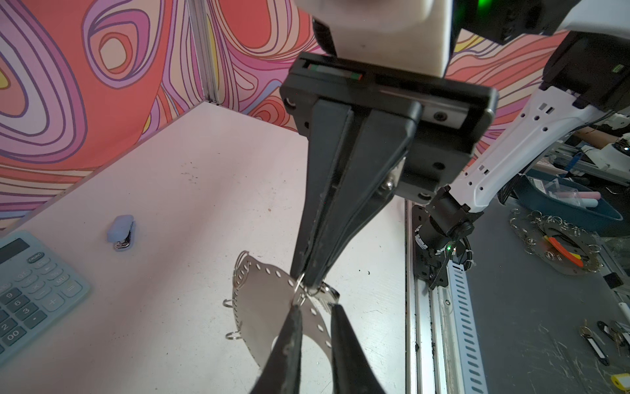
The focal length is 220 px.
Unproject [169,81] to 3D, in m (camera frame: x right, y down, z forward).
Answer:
(-0.426, -0.305, 0.638)

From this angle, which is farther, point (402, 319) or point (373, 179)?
point (402, 319)

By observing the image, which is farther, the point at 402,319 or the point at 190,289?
the point at 402,319

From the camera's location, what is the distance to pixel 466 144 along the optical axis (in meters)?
0.112

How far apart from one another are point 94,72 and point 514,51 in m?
0.925

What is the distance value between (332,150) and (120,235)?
453mm

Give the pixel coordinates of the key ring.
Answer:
(299, 283)

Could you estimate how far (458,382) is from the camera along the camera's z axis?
0.353 metres

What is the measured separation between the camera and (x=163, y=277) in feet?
1.247

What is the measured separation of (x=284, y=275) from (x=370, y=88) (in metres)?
0.100

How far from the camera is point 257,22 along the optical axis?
2.037 feet

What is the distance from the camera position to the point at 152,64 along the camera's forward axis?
1.891ft

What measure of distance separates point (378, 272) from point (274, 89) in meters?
0.617

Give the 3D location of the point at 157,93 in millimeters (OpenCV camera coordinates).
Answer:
(-444, -261, 612)

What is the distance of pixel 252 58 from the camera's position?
2.265 ft

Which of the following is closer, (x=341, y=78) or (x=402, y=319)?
(x=341, y=78)

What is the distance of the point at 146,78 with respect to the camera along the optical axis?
574mm

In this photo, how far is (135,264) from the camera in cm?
38.6
